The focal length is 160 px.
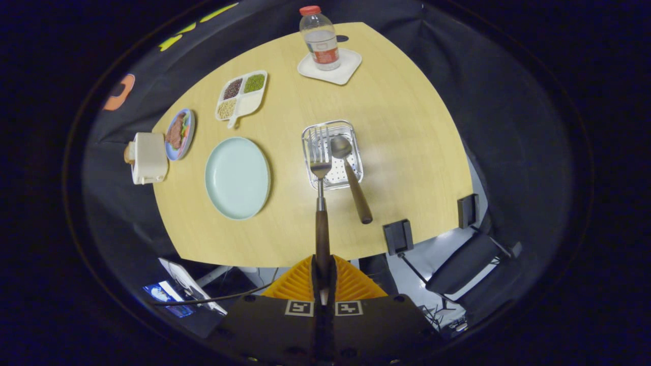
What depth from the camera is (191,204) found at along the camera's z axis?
1.284 ft

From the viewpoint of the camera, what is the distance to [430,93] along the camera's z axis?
26.2cm

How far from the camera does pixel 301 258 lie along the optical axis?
345mm

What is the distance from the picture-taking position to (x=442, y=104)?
259mm

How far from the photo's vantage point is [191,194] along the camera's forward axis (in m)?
0.386

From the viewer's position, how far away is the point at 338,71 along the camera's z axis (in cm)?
28.2

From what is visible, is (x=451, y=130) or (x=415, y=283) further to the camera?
(x=415, y=283)

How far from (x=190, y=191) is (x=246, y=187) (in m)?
0.269

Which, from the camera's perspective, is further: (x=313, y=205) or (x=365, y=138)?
(x=313, y=205)

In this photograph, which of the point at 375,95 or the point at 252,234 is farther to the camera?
the point at 252,234

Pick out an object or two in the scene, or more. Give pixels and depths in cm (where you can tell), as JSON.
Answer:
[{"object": "fork", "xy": [321, 203], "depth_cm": 15.4}, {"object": "clear bottle", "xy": [320, 37]}, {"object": "pale wooden desk", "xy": [407, 168], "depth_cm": 28.9}, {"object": "white divided tray", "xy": [249, 104], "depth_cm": 31.7}, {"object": "wire cutlery holder", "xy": [337, 168]}, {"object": "white square coaster", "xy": [351, 66], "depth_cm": 27.4}]

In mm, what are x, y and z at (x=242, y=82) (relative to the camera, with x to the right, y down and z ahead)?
(-243, -328, 310)

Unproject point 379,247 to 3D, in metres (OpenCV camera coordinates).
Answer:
(0.105, 0.151, 0.315)

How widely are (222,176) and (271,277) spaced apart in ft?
5.327

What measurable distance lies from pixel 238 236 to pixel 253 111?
36.4 centimetres

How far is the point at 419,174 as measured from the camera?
0.286 m

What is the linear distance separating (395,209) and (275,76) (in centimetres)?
46.4

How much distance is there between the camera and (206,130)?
0.355m
